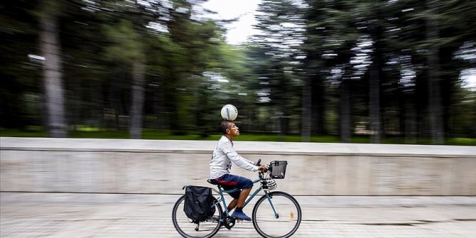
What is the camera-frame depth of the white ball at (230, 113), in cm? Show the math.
Edge pixels: (220, 112), (237, 112)
Actual span across the view: about 23.7 cm
Span in pixels = 237 - 220 = 17 px
Focal length: about 310 px
Distance from the camera = focal length * actual span / span in pixels = 310 * 23.7 / 17 = 432.2 cm
